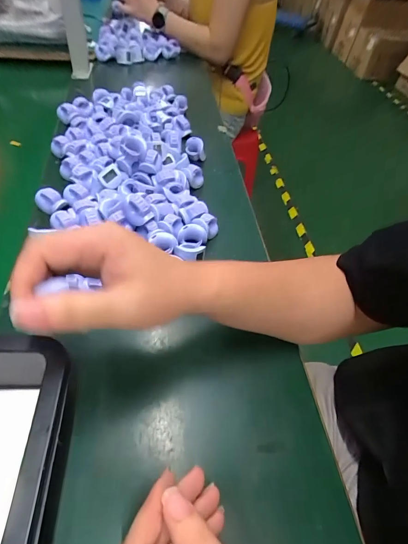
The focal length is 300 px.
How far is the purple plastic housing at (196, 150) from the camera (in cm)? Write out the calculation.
Edges: (195, 136), (195, 161)
Real size ≈ 4.5 cm
Apparent size = 161 - 136 = 25 px
Depth = focal length × real size / apparent size = 300 × 4.5 / 25 = 54.0 cm
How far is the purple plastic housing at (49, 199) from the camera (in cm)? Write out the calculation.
Edges: (41, 188), (60, 210)
Real size ≈ 4.1 cm
Apparent size = √((60 - 41)² + (210 - 188)²) = 29 px
Depth = focal length × real size / apparent size = 300 × 4.1 / 29 = 42.4 cm
